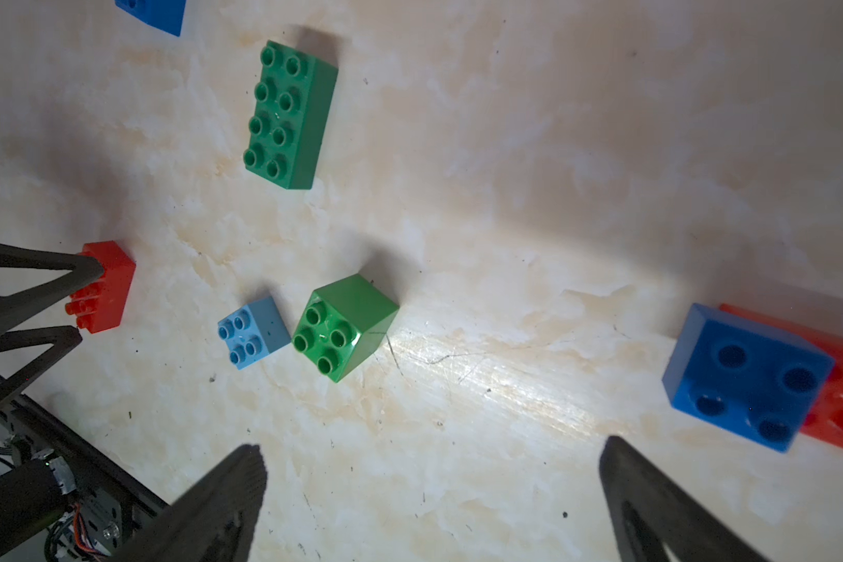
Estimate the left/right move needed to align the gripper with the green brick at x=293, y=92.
Close to 7.2 cm to the left.

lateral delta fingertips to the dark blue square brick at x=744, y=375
9.8 cm to the right or so.

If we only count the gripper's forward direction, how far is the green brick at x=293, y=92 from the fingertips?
Still 13.1 cm.

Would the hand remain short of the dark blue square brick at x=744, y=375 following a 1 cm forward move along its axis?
Yes.

